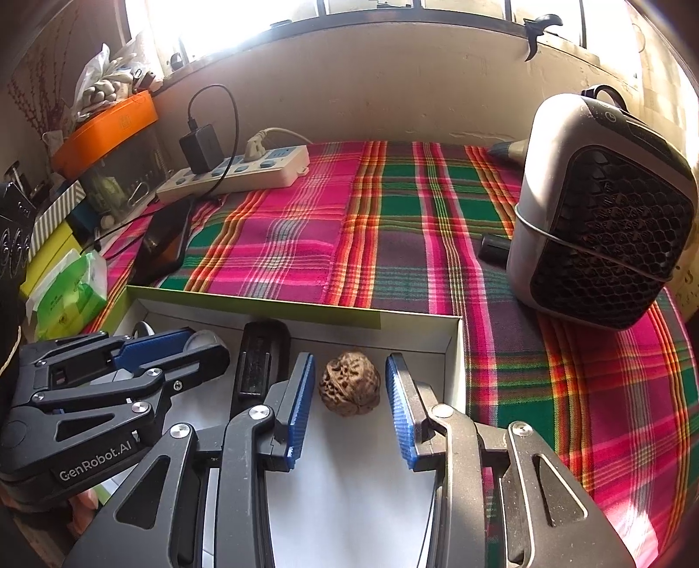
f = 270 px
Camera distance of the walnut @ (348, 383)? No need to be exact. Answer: About 0.10 metres from the camera.
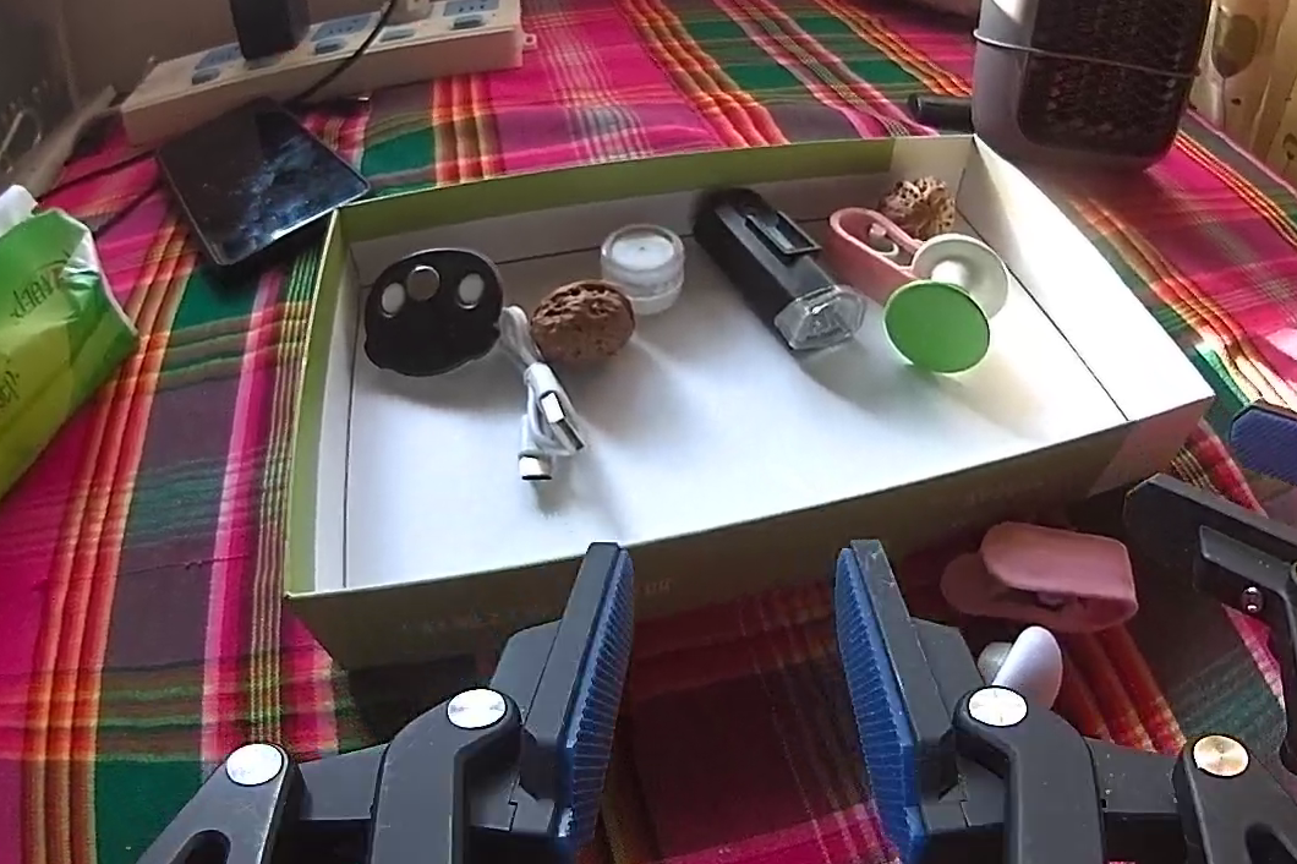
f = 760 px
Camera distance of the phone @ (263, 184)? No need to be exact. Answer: About 0.28 metres from the camera.
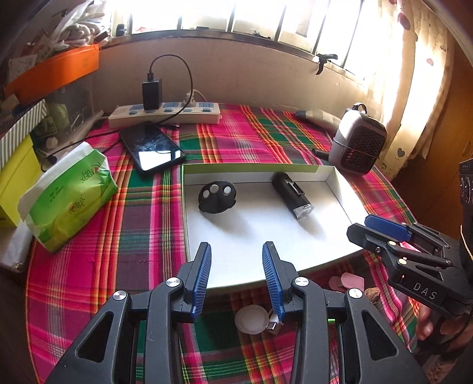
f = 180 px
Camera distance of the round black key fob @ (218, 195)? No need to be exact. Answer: About 0.20 metres from the camera.
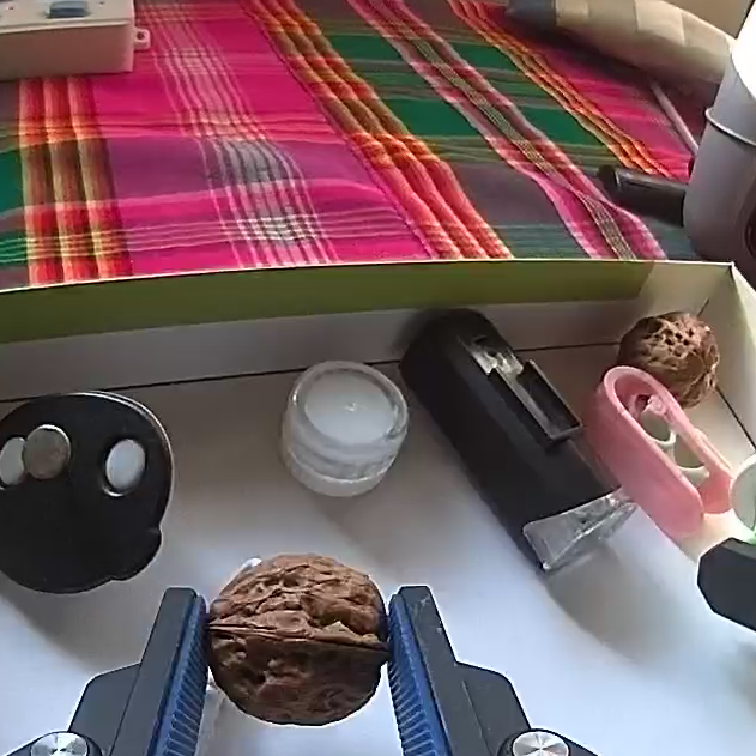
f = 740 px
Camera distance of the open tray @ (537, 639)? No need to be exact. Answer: About 0.15 metres from the camera.
